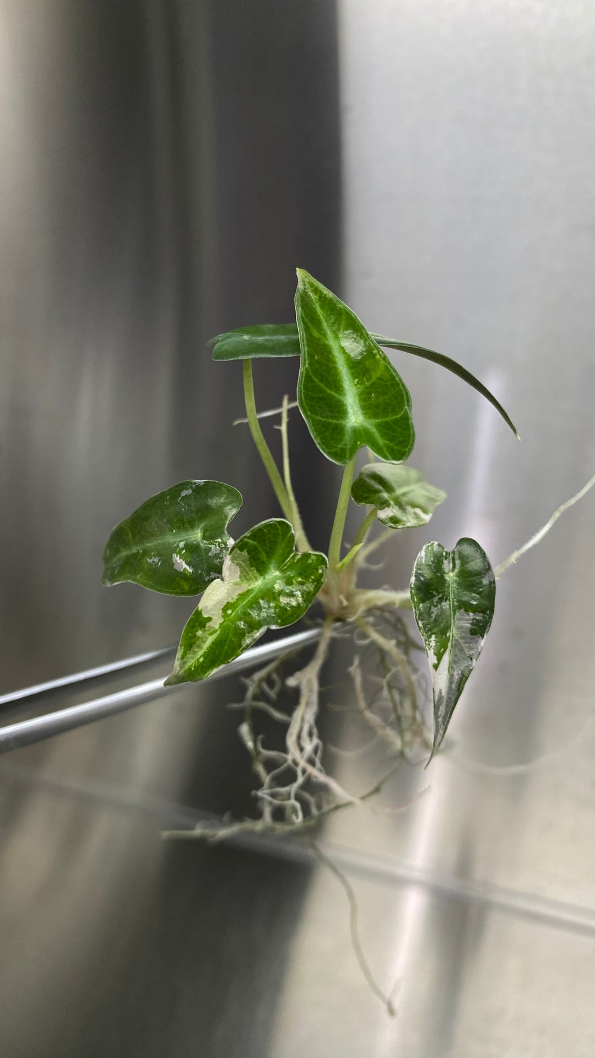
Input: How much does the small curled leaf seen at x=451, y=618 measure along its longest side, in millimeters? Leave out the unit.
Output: 31
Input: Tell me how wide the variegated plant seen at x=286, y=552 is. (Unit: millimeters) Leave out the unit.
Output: 75
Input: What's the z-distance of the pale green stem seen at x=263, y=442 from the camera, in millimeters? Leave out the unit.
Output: 149
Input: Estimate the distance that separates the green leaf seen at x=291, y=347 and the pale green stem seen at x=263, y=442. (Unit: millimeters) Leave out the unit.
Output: 24
